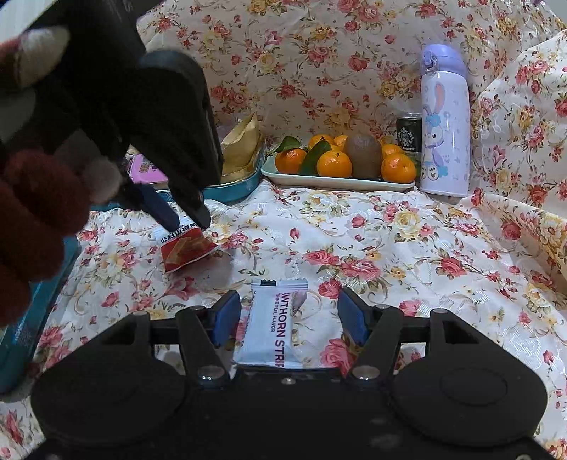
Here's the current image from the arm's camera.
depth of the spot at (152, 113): 95 millimetres.
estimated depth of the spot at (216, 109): 392 millimetres.
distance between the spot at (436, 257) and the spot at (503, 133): 203 millimetres.
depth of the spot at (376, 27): 258 millimetres.
